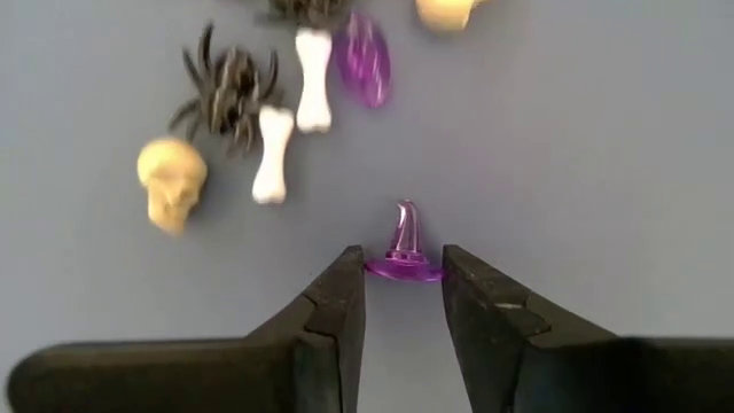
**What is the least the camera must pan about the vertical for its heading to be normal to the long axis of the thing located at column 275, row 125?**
~82 deg

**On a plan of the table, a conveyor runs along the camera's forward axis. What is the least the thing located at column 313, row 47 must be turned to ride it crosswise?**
~89 deg

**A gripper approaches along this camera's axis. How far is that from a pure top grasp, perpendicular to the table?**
~8 deg

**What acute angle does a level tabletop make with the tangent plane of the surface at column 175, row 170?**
~22 deg

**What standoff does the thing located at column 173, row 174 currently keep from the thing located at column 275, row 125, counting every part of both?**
~0.5 in

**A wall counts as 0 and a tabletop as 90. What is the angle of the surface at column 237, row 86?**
~83 deg

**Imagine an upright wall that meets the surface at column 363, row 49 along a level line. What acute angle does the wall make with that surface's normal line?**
~5 deg

